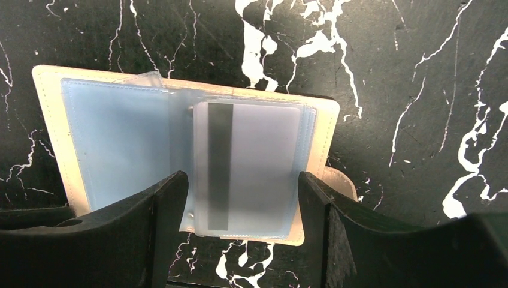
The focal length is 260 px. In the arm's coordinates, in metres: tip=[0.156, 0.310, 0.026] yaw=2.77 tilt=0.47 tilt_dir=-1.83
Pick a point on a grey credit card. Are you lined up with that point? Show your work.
Grey credit card: pixel (263, 150)
Where the gripper would land: (241, 171)
Offset right in the picture ≈ 0.014 m
Offset up in the picture ≈ 0.014 m
Picture right, in the arm's axes = (cos(yaw), sin(yaw)) = (cos(2.77), sin(2.77)) = (-0.932, 0.363)
Picture up, in the arm's axes = (-sin(yaw), cos(yaw)) = (-0.363, -0.932)
Move = offset right · picture right + offset up · picture up = 0.014 · (-0.932, 0.363) + 0.014 · (-0.363, -0.932) = (-0.018, -0.008) m
Goal = tip + move = (0.156, 0.310) + (-0.018, -0.008) = (0.138, 0.302) m
Length of the move = √((-0.018)² + (-0.008)²) = 0.01970 m
Lined up (within 0.02 m)? 0.01970 < 0.02, so yes
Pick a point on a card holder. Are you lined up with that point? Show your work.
Card holder: pixel (114, 144)
Where the gripper would land: (241, 171)
Offset right in the picture ≈ -0.073 m
Offset up in the picture ≈ 0.018 m
Picture right, in the arm's axes = (cos(yaw), sin(yaw)) = (cos(2.77), sin(2.77)) = (-0.932, 0.363)
Picture up, in the arm's axes = (-sin(yaw), cos(yaw)) = (-0.363, -0.932)
Move = offset right · picture right + offset up · picture up = -0.073 · (-0.932, 0.363) + 0.018 · (-0.363, -0.932) = (0.062, -0.043) m
Goal = tip + move = (0.156, 0.310) + (0.062, -0.043) = (0.218, 0.267) m
Length of the move = √(0.062² + (-0.043)²) = 0.075 m
Lined up (within 0.02 m)? 0.075 ≥ 0.02, so no
